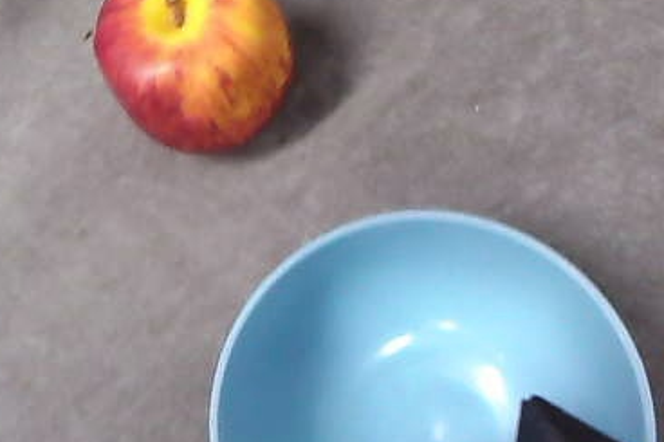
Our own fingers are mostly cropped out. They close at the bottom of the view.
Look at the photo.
How far in front of the end effector tip, along its axis, is the apple?
7.7 in

How far in front of the end effector tip, along its axis, is the bowl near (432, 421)?
5.1 in

How far to the side of the end effector does the apple lie?
0.8 in to the left

Given the wrist camera frame, should the end effector be moved up or down to point directly at the apple?
Up

The bowl, left of the hand or right of it?
Right

